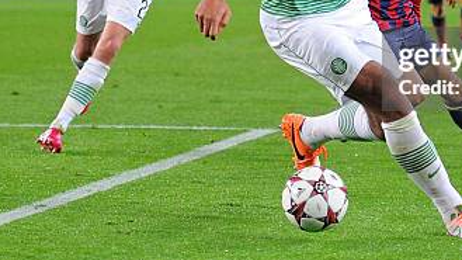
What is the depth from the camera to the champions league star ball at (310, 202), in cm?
664.1
